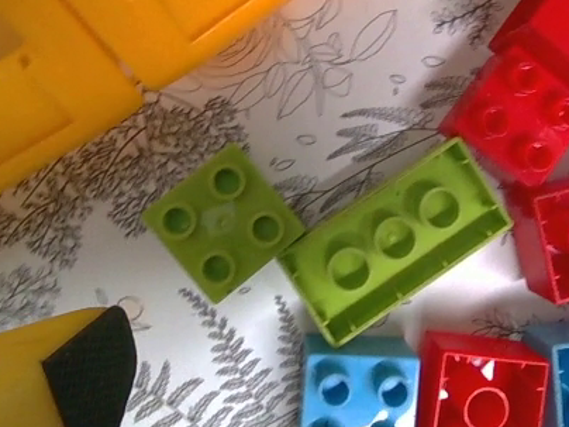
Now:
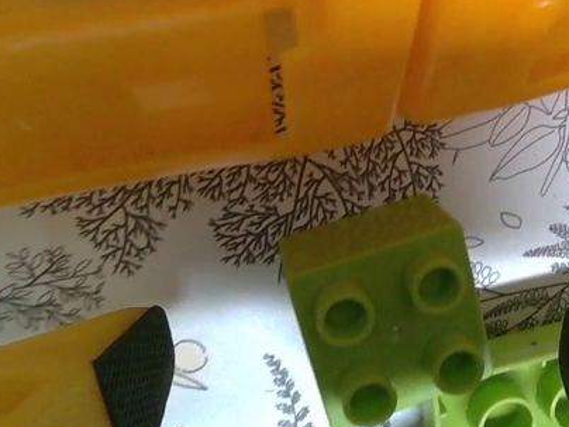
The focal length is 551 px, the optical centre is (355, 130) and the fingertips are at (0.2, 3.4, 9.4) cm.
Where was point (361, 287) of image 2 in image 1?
[182, 199]
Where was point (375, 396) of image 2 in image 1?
[223, 265]
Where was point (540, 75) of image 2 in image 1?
[196, 36]
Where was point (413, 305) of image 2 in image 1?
[214, 198]
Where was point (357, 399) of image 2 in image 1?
[211, 269]
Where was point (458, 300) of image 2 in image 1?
[243, 187]
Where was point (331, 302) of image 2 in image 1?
[164, 212]
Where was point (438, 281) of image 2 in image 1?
[231, 181]
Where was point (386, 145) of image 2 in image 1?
[199, 124]
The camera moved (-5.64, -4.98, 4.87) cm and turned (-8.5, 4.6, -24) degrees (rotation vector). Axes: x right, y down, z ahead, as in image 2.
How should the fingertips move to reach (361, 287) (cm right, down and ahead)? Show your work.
In image 1: (182, 199)
Lens distortion: small
Corrected for the turn = (182, 199) rotated by (8.5, -4.6, 24) degrees = (136, 32)
Shift in y = 32 - 287 = -255 px
Pixels from centre = 32 - 130 = -98 px
Depth = (focal length * move down - pixels from centre * move ahead) / shift = (551 * (-4.98) - (-98) * 4.87) / (-255) = (-2743.98 - (-477.26)) / (-255) = -2266.72 / (-255) = 8.9 cm
Right of the camera = (x - centre x) * depth / focal length = (361 - 355) * 8.9 / 551 = 0.1 cm
Down from the camera = (y - centre y) * depth / focal length = (287 - 130) * 8.9 / 551 = 2.5 cm
From the fingertips = (right, down, depth) - fingertips = (0.1, 2.5, 8.9) - (0.2, 3.4, 9.4) = (-0.1, -0.9, -0.5) cm
Is that point where the fingertips would close? maybe
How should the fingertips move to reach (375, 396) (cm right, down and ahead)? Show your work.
In image 1: (223, 265)
Lens distortion: small
Corrected for the turn = (223, 265) rotated by (8.5, -4.6, 24) degrees = (152, 111)
Shift in y = 111 - 396 = -285 px
Pixels from centre = 111 - 130 = -19 px
Depth = (focal length * move down - pixels from centre * move ahead) / shift = (551 * (-4.98) - (-19) * 4.87) / (-285) = (-2743.98 - (-92.53)) / (-285) = -2651.45 / (-285) = 9.3 cm
Right of the camera = (x - centre x) * depth / focal length = (375 - 355) * 9.3 / 551 = 0.3 cm
Down from the camera = (y - centre y) * depth / focal length = (396 - 130) * 9.3 / 551 = 4.5 cm
From the fingertips = (right, down, depth) - fingertips = (0.3, 4.5, 9.3) - (0.2, 3.4, 9.4) = (0.1, 1.1, -0.1) cm
Is that point where the fingertips would close? yes
